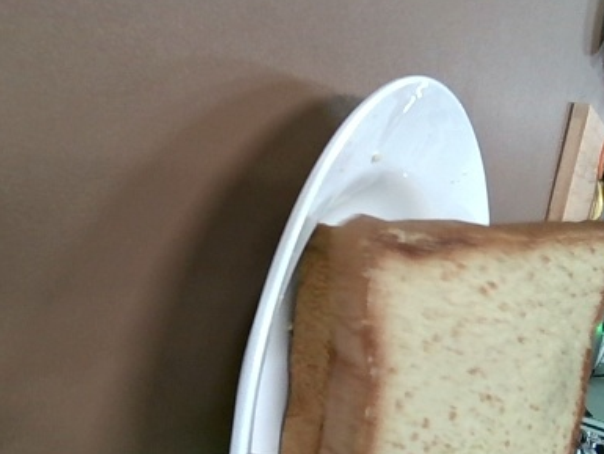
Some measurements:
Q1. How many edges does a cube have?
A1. A cube has 12 edges.

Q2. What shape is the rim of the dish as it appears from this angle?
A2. It looks like a long, narrow oval.

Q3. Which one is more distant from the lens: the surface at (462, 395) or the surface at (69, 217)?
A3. surface at (462, 395)

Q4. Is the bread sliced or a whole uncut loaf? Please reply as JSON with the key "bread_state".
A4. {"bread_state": "sliced"}

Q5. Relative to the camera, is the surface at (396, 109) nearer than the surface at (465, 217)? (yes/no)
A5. yes

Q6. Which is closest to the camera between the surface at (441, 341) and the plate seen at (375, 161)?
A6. surface at (441, 341)

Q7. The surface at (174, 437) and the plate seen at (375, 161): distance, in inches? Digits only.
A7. 4.1

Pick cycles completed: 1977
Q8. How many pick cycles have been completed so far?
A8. So far, 1977 pick cycles have been completed.

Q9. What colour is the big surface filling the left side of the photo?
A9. Brown

